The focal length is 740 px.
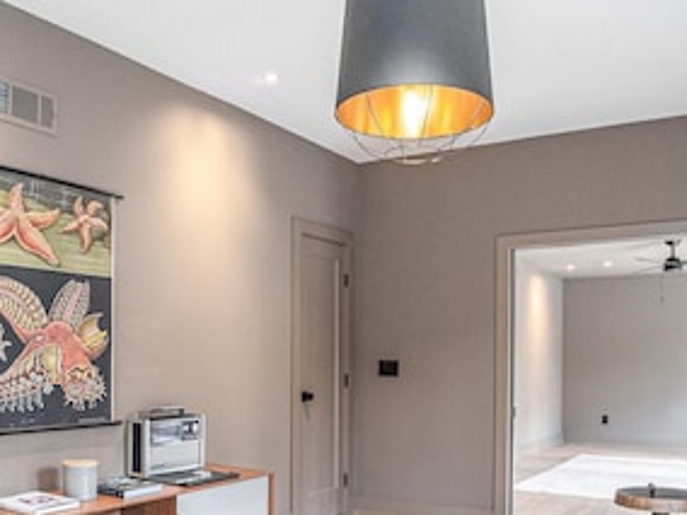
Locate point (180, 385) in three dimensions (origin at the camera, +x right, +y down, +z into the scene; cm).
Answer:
(-97, 77, 431)

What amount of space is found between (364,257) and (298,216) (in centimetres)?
87

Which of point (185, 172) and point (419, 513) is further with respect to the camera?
point (419, 513)

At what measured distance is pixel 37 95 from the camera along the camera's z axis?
146 inches

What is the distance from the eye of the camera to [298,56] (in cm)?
419

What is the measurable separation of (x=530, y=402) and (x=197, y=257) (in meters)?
6.41

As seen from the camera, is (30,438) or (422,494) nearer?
(30,438)

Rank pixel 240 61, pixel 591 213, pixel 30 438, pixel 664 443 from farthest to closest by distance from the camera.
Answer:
pixel 664 443 > pixel 591 213 > pixel 240 61 > pixel 30 438

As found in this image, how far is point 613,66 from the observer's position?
4.26 meters

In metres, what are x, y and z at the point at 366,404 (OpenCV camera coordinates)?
(0.19, 1.22, 5.93)

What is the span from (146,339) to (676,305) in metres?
8.50

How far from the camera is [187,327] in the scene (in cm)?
441

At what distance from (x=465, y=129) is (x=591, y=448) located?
8.68 metres

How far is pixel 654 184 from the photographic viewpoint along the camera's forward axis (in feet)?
16.6

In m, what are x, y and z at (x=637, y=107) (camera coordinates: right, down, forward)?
(1.88, -0.93, 4.90)

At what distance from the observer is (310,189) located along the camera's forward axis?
221 inches

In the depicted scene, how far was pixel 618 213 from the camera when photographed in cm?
515

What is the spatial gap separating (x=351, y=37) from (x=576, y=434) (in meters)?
9.71

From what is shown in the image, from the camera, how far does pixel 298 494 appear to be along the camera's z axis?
16.9 ft

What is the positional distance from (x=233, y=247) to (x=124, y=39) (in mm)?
1402

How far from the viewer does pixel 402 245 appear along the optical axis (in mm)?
5959

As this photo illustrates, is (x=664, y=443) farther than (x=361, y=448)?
Yes

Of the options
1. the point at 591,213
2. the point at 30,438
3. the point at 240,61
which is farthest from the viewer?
the point at 591,213
